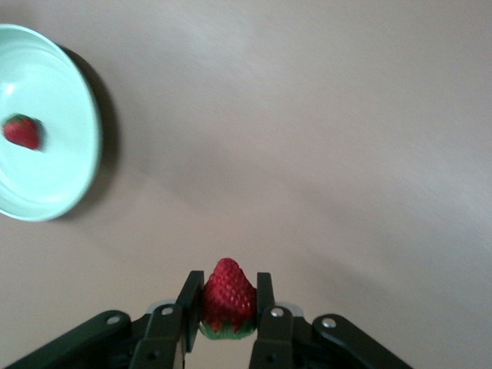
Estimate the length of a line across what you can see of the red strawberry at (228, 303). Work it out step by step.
Real size ≈ 3.7 cm
Edge pixels: (228, 258), (228, 338)
Apparent size = 338 − 258 = 80 px
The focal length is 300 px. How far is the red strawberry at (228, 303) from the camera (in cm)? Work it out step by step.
Depth = focal length × real size ÷ apparent size = 300 × 3.7 ÷ 80 = 13.9 cm
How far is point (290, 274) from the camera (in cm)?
28.8
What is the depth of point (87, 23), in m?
0.295
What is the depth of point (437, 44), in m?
0.227
